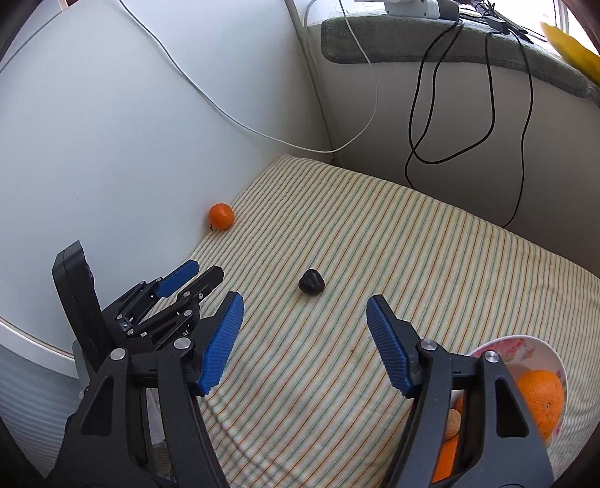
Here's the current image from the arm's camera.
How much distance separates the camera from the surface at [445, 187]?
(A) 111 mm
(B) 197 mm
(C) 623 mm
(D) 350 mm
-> (D)
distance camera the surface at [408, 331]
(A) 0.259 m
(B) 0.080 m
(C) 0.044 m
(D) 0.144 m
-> (B)
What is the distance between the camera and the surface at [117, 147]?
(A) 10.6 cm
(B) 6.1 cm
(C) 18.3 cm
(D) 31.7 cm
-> (C)
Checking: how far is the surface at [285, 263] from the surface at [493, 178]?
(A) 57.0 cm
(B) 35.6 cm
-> (B)
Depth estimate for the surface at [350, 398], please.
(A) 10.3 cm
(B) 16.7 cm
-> (B)
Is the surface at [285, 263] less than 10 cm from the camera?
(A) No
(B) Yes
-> (A)
